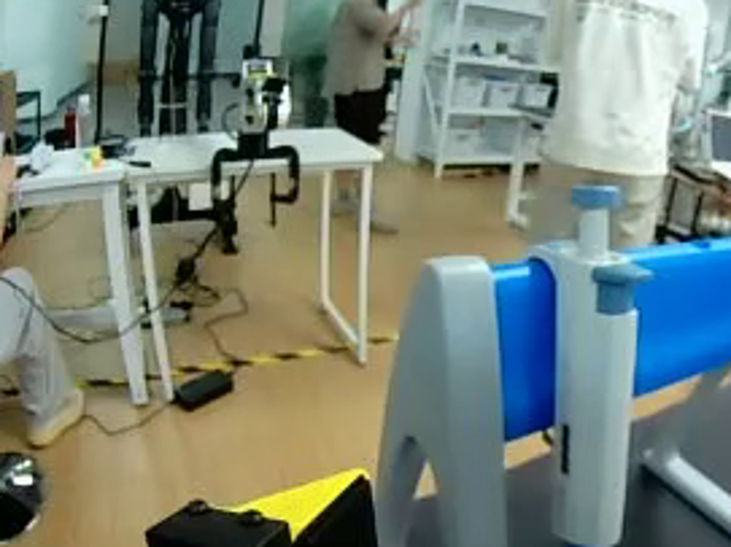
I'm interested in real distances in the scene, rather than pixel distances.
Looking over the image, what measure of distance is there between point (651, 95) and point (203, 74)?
227.0cm

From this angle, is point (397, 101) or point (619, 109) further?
point (397, 101)

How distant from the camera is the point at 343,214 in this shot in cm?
356.3

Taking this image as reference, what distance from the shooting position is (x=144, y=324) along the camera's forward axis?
7.245ft

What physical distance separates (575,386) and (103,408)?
1.880m

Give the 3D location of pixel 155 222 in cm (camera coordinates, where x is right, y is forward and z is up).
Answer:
(-118.4, 300.9, 26.5)

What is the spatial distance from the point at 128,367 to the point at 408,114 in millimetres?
3756

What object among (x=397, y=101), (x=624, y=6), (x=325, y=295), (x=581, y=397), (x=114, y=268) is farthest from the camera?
(x=397, y=101)

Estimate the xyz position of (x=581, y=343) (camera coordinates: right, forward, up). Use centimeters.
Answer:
(7.6, 19.2, -2.5)

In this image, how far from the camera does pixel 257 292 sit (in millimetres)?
2567

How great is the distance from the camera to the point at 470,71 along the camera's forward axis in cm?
446.5

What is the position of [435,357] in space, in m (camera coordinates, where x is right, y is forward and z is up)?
(0.024, 0.201, -0.029)

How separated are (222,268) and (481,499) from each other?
2699 millimetres

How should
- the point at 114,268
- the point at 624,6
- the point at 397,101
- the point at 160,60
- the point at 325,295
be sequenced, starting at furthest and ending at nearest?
the point at 397,101
the point at 160,60
the point at 325,295
the point at 114,268
the point at 624,6

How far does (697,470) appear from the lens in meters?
0.453

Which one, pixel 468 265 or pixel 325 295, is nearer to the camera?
pixel 468 265

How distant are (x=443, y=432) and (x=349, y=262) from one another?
2710 mm

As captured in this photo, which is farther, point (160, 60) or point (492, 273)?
point (160, 60)

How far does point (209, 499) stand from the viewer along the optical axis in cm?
142.9

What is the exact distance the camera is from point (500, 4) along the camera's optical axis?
4.196 meters

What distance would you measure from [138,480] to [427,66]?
13.366 ft

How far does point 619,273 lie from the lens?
180mm

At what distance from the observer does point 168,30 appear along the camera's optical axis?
2.630 metres
